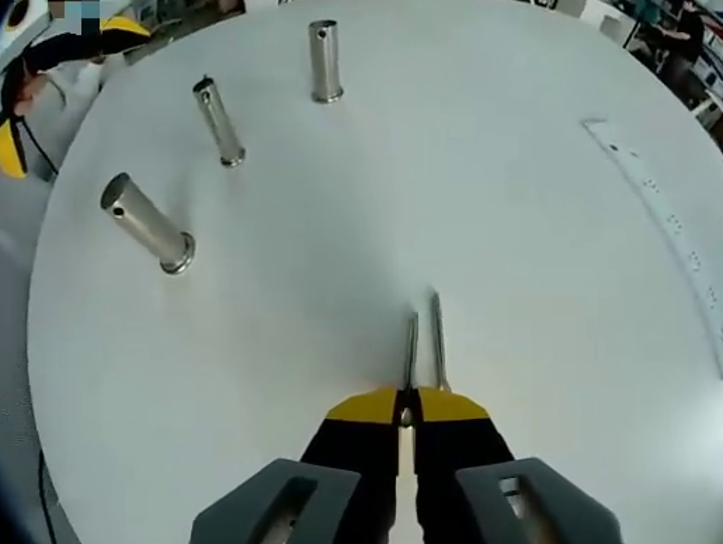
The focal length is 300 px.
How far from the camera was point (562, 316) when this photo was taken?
0.14 metres

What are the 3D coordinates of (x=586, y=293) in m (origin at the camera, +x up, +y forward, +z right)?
(-0.014, 0.139, 0.131)

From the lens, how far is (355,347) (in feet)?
0.44

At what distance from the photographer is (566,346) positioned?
0.13 m

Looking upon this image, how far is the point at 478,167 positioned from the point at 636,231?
144 millimetres

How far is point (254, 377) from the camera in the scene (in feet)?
0.42

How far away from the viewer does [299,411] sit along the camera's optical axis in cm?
12.2

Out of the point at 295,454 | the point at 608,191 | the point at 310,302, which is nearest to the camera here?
the point at 295,454

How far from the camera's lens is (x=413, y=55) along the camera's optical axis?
23.8 centimetres

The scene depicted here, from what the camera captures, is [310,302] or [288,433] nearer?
[288,433]

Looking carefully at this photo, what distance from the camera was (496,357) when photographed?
129 mm

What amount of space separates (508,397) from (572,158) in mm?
191

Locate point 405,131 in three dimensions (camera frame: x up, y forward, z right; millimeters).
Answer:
(97, 188, 29)

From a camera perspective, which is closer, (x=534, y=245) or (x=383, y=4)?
(x=534, y=245)

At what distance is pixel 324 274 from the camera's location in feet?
0.48

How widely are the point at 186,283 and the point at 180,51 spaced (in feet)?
1.30

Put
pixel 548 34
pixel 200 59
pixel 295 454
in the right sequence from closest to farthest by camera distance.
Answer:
pixel 295 454, pixel 200 59, pixel 548 34

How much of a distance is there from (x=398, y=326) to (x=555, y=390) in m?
0.09

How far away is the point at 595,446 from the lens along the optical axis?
0.10m

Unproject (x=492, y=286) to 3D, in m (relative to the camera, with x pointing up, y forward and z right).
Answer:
(-0.008, 0.143, 0.067)

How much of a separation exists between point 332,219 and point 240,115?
0.13 m

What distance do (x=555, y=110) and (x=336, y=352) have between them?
28.2cm

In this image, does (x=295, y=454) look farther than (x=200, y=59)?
No
